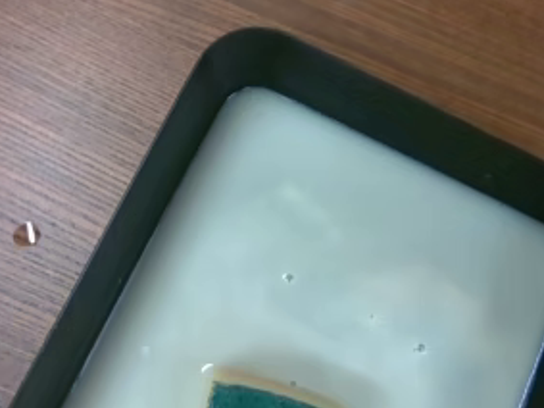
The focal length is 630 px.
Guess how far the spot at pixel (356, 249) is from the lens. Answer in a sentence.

I'd estimate 264 mm.

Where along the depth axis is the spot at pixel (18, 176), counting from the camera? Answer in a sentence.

It's about 267 mm away.

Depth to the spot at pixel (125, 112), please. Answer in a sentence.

Its depth is about 276 mm.

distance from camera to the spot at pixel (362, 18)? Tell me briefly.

Roughly 292 mm from the viewpoint.

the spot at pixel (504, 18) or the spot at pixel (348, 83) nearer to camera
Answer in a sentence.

The spot at pixel (348, 83) is closest.

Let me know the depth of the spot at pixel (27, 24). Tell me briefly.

Roughly 283 mm.

